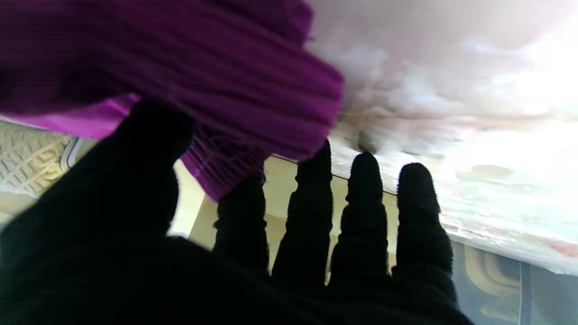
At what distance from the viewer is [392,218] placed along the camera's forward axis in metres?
0.25

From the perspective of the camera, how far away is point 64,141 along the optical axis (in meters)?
0.61

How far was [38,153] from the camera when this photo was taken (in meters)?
0.58

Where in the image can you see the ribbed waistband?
(253, 85)

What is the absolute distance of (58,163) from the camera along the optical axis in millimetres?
585

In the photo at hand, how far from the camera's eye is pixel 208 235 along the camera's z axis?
0.24 m

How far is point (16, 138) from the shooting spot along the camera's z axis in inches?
22.79

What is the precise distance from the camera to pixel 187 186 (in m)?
0.62
